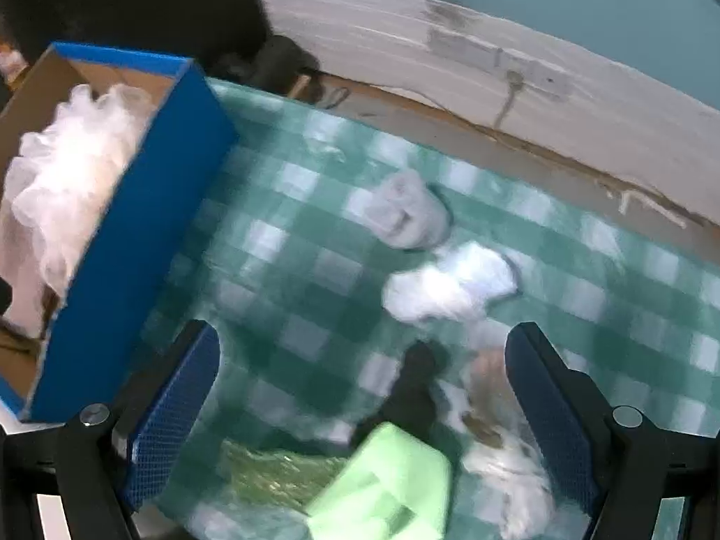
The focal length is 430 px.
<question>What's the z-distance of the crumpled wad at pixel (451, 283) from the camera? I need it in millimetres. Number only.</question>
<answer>287</answer>
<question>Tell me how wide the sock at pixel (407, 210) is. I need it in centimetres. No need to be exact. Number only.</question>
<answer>6</answer>
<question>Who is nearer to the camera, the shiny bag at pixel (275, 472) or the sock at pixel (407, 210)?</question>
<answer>shiny bag</answer>
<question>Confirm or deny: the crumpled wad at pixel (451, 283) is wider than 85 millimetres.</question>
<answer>no</answer>
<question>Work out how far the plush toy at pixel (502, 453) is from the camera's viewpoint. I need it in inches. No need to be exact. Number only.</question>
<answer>10</answer>
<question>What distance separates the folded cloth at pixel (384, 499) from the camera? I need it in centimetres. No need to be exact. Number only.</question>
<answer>24</answer>
